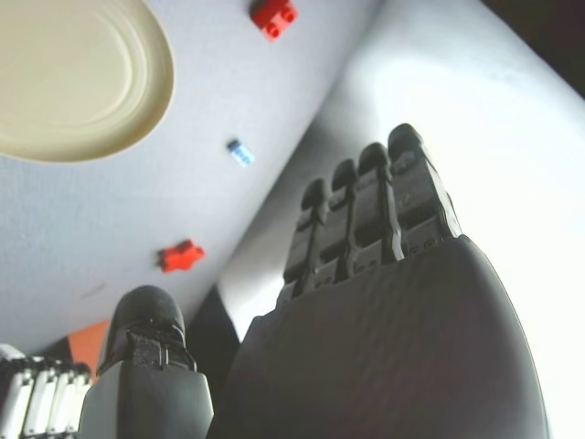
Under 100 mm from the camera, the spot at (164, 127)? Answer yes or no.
no
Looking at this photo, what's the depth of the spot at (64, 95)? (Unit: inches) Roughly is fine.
7 in
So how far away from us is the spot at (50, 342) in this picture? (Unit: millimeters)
359 mm
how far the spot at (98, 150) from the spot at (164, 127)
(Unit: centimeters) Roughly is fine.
5 cm
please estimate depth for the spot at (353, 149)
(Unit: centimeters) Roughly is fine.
31 cm
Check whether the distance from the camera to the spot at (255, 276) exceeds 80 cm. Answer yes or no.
no
